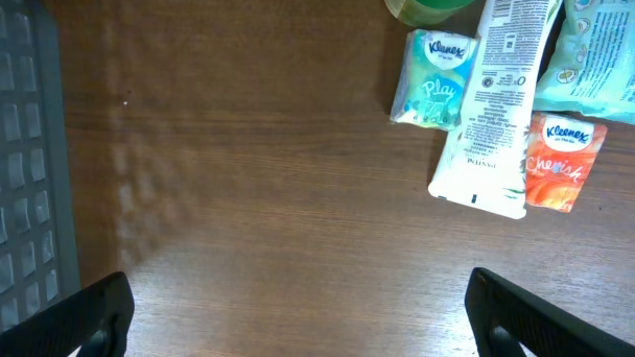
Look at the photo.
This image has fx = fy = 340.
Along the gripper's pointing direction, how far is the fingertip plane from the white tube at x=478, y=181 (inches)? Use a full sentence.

The axial distance from the jaws to the white tube at x=478, y=181 is 6.9 inches.

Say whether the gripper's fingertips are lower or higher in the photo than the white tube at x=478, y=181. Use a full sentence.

In the photo, the gripper's fingertips appear lower than the white tube at x=478, y=181.

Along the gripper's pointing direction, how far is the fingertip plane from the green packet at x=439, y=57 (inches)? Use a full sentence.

The axial distance from the jaws to the green packet at x=439, y=57 is 8.0 inches.

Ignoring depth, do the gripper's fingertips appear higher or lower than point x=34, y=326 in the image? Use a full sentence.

In the image, the gripper's fingertips appear higher than point x=34, y=326.

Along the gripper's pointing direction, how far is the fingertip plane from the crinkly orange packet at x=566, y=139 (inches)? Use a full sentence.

The axial distance from the jaws to the crinkly orange packet at x=566, y=139 is 6.6 inches.

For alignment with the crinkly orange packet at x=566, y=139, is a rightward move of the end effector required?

Yes.

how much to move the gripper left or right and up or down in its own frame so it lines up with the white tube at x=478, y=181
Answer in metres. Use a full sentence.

To line the gripper up with the white tube at x=478, y=181 in its own frame, it should move 0.145 metres to the right and 0.058 metres down.

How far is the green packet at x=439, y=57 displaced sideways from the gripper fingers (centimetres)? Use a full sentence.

Seen from the wrist camera, the green packet at x=439, y=57 is offset from the fingertips by 10.6 centimetres to the right.

